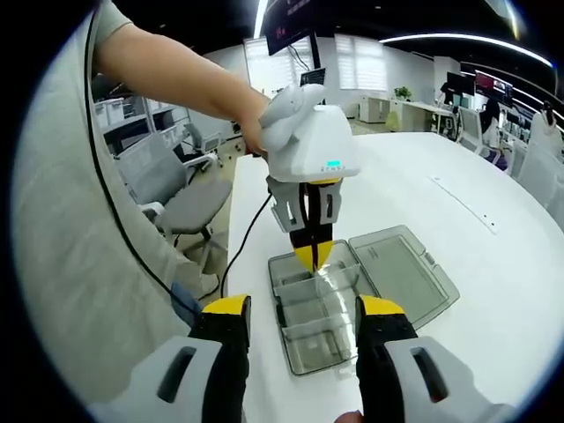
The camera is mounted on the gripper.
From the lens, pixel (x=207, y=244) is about 1.393 meters away.
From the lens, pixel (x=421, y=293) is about 0.205 meters away.
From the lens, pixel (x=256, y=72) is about 3.284 meters away.
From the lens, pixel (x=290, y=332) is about 0.176 meters away.
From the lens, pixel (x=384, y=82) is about 3.662 meters away.
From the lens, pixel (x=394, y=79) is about 3.581 meters away.
